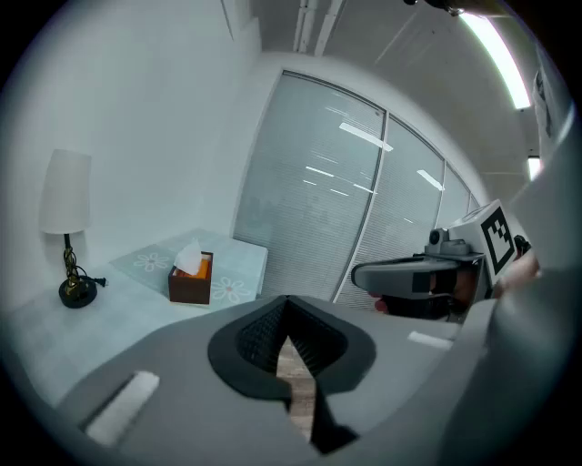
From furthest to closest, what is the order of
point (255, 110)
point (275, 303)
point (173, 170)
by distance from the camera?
point (255, 110) → point (173, 170) → point (275, 303)

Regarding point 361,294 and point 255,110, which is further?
point 361,294

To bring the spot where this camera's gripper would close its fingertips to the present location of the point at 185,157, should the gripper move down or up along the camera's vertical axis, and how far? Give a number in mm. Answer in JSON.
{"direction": "up", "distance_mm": 498}

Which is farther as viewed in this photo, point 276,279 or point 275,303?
point 276,279

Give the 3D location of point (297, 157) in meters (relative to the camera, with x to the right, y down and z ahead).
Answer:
(0.060, -0.600, 1.031)

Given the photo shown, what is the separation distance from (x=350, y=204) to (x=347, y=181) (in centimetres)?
20.1

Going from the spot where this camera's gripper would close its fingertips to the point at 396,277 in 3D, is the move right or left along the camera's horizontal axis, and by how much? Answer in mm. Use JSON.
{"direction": "right", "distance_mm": 87}

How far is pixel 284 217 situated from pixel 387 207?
0.998 metres

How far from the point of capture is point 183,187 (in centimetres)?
71.7

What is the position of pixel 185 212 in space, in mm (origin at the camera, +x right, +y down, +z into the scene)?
(-722, -133, 802)

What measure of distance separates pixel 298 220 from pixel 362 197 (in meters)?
0.624

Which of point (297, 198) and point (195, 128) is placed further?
point (297, 198)

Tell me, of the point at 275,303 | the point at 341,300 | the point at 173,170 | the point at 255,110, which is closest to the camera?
the point at 275,303

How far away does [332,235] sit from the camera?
1172 mm

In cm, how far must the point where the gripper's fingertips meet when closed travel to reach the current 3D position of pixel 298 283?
119.1

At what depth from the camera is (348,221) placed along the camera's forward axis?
3.830 feet

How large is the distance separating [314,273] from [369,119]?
1594mm

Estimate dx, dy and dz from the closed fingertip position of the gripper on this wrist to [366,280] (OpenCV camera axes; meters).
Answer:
(0.067, -0.005, 0.011)

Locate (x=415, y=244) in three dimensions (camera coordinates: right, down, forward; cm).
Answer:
(144.2, 14.5, 126.4)

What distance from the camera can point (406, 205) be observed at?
3.830 ft

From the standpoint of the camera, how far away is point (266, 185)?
104.9 centimetres

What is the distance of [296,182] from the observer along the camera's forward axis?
3.506 feet

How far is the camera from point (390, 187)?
1.119 meters

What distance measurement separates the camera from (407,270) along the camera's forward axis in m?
0.096

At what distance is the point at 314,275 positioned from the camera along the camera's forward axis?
122.2cm

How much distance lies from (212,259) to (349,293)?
1.321 meters

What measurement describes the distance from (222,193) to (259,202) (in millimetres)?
308
